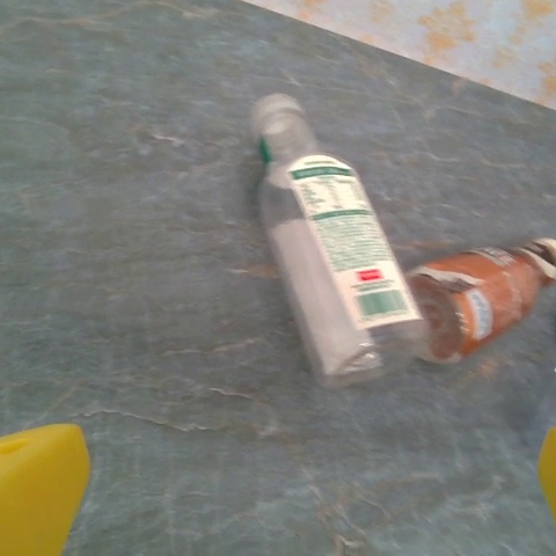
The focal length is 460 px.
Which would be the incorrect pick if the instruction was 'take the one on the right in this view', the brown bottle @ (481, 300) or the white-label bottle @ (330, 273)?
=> the white-label bottle
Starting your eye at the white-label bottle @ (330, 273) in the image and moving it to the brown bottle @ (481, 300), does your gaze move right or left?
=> right
